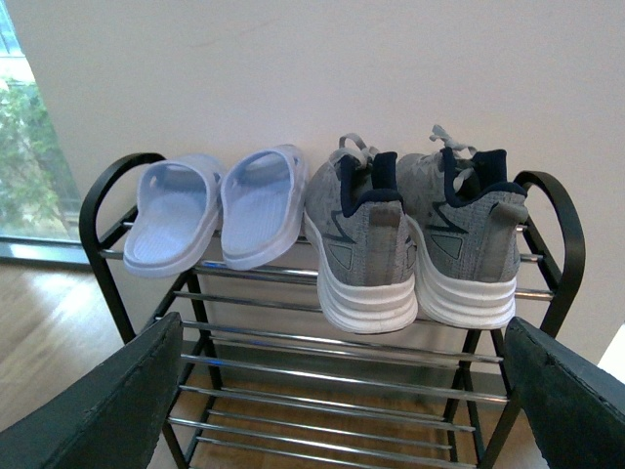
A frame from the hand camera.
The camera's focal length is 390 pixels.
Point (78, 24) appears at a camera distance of 49 cm.
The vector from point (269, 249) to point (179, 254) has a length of 10 cm.
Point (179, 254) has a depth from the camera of 39 cm.
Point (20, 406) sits 86 cm from the camera.
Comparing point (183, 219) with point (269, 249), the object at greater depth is point (183, 219).
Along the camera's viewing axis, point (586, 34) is 41 cm out.
